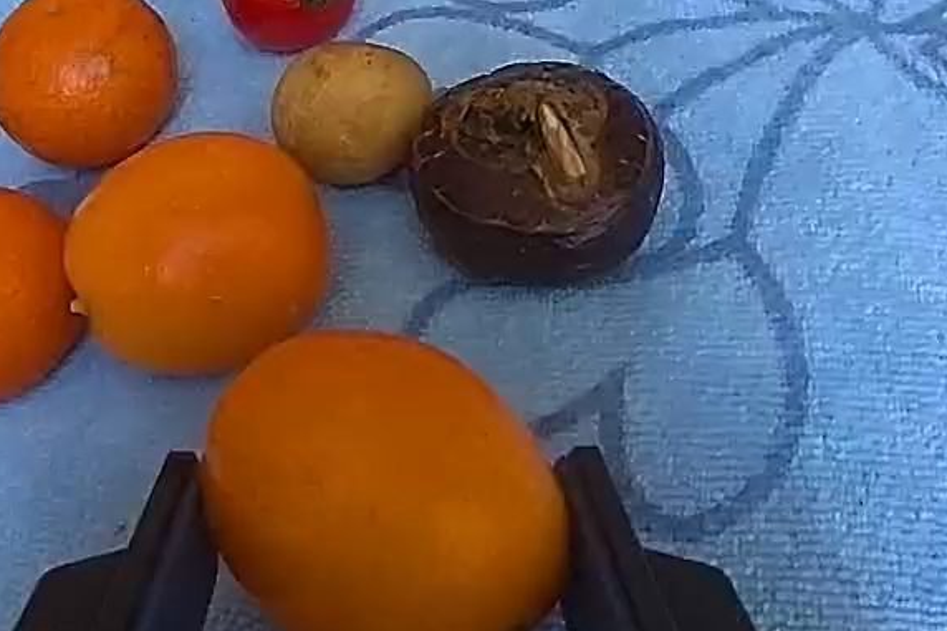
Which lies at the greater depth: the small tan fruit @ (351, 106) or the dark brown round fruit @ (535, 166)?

The small tan fruit.

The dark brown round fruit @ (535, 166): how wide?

That'd be about 39 mm.

